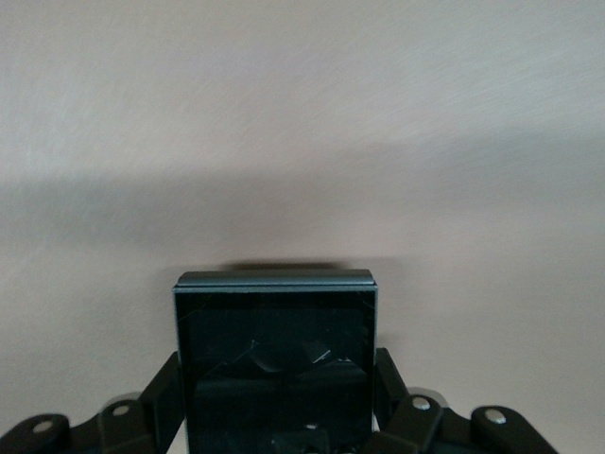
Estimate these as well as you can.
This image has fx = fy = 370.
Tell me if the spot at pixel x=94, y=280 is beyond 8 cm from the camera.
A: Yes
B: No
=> A
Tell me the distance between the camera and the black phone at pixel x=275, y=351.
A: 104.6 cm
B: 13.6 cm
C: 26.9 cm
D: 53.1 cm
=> B
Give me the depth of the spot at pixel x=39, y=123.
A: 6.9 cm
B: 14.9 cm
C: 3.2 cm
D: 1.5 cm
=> B
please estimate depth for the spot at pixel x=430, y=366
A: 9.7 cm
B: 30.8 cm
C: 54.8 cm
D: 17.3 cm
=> D
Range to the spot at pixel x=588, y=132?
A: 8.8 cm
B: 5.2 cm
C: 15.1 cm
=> C
